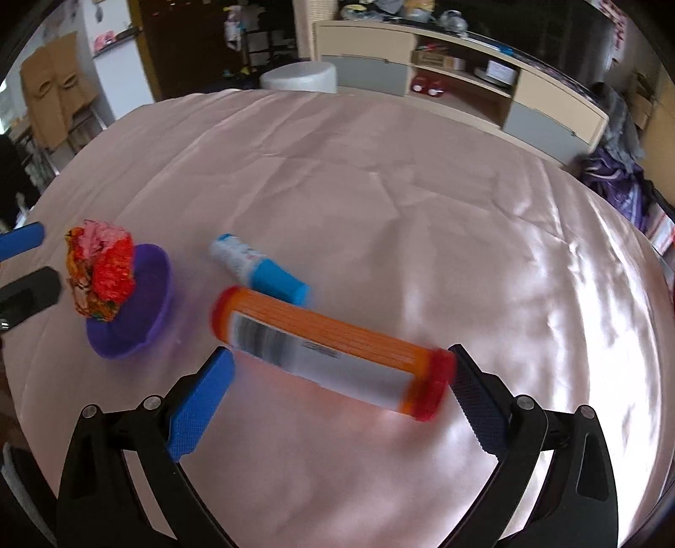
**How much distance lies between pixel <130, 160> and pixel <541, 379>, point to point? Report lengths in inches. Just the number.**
17.4

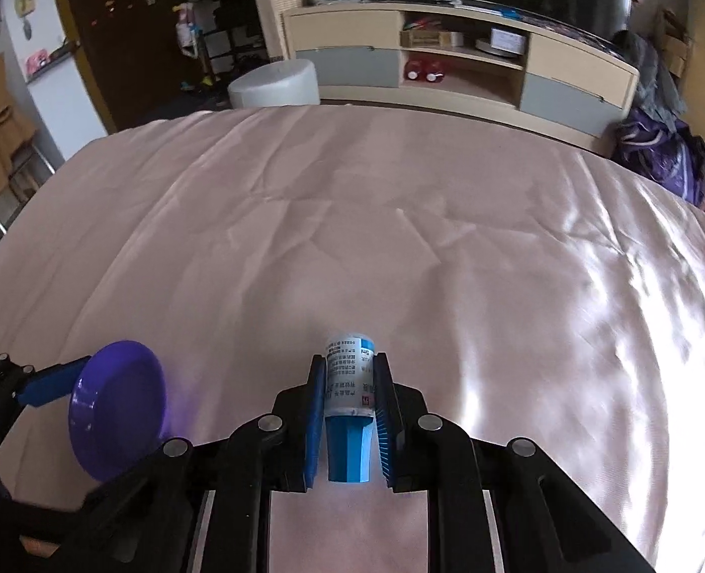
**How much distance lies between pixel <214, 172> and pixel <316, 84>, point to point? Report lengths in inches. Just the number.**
40.6

